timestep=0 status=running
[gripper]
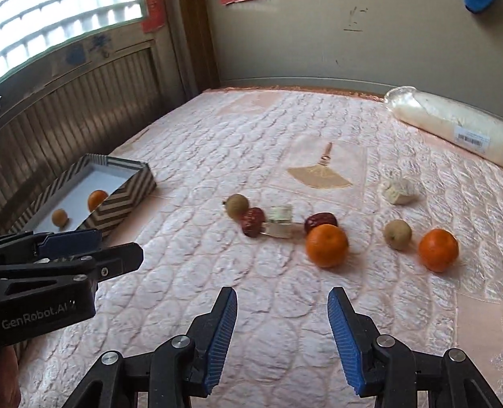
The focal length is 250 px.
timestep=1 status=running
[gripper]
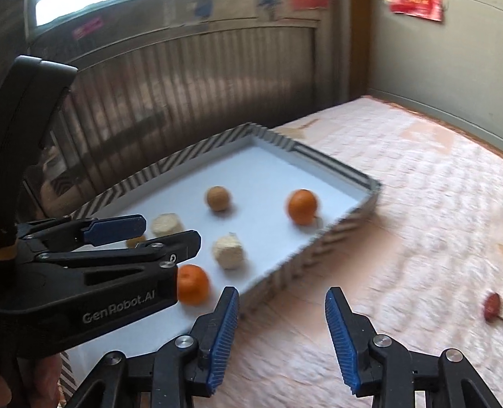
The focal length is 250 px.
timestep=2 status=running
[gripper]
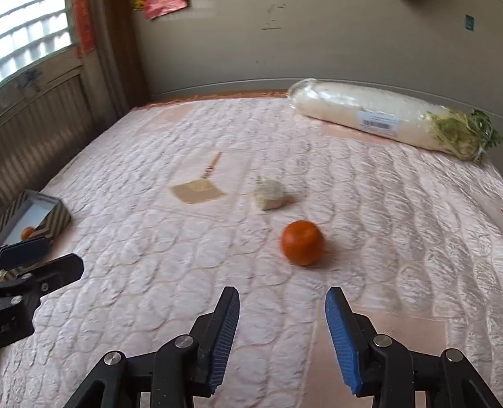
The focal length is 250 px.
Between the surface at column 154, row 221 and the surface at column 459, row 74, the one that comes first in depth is the surface at column 154, row 221.
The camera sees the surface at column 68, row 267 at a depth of 5.0 inches.
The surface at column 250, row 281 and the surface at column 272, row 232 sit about 2.1 inches from each other.
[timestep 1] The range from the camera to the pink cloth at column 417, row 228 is 8.3 inches.
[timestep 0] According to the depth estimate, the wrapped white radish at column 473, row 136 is 9.5 inches from the camera.
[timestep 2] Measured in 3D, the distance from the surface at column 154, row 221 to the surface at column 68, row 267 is 5.1 inches.
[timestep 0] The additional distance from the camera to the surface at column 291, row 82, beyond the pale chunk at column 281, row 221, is 20.8 inches.
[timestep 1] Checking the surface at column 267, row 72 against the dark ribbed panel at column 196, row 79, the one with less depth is the dark ribbed panel at column 196, row 79.
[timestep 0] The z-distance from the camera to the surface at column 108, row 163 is 13.8 inches.
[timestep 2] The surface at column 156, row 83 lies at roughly 30.3 inches from the camera.
